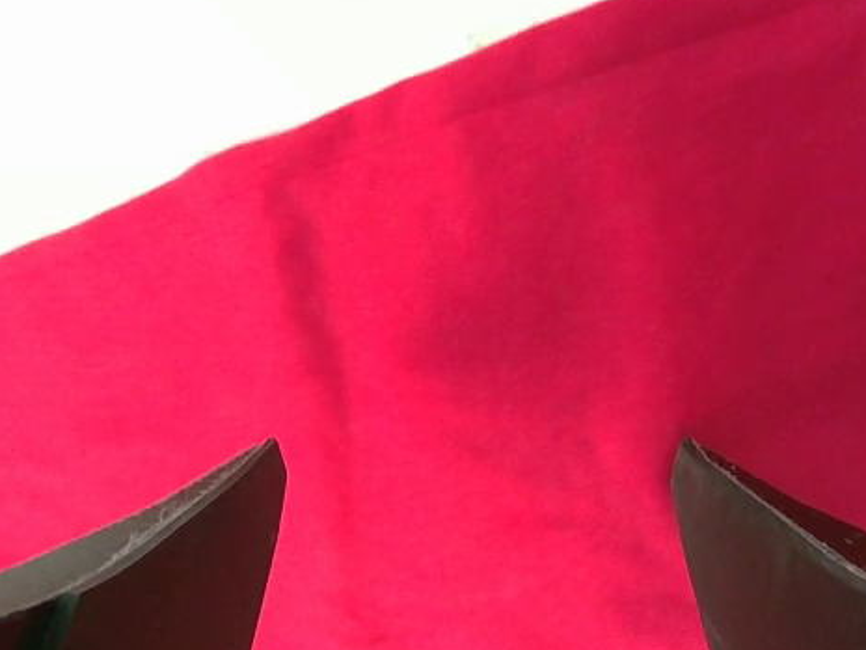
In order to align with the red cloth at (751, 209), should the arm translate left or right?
right
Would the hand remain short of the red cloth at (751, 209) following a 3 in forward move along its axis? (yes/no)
no
